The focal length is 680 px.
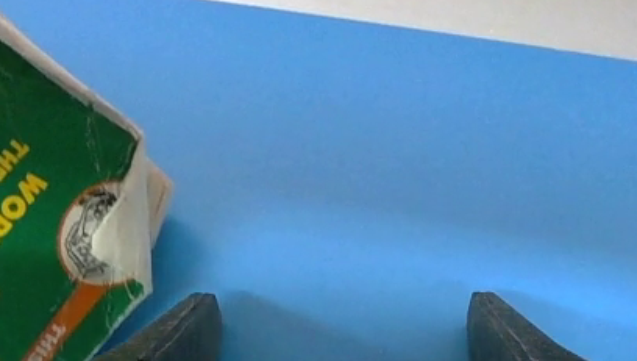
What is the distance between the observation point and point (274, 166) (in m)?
0.172

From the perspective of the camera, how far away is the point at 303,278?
15.6 centimetres

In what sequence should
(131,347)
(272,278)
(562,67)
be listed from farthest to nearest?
(562,67) > (272,278) > (131,347)

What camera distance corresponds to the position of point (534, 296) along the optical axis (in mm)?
147

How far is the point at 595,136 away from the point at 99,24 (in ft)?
0.467

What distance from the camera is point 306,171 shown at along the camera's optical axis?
17.1 centimetres

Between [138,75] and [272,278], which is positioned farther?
[138,75]

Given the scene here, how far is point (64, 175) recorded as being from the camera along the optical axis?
12.3 cm

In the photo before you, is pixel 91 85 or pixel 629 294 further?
pixel 91 85

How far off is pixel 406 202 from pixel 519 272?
0.103 feet

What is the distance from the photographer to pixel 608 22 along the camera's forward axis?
0.284 m

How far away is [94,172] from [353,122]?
71mm

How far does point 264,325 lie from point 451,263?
1.77 inches

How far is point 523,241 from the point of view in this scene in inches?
6.07

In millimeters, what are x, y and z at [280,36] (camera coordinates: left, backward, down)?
(10, -194, -40)

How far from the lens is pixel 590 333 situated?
0.464ft

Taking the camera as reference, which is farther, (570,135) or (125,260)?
(570,135)

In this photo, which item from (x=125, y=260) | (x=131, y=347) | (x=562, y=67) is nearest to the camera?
(x=131, y=347)

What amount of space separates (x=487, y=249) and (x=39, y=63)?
0.327ft

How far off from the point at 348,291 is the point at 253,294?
0.022m

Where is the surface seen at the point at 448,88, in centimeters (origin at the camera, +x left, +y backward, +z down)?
(-3.5, -17.9, -2.4)

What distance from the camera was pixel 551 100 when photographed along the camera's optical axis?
0.173m

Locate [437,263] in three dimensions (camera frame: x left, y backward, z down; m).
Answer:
(-0.028, -0.154, 0.019)
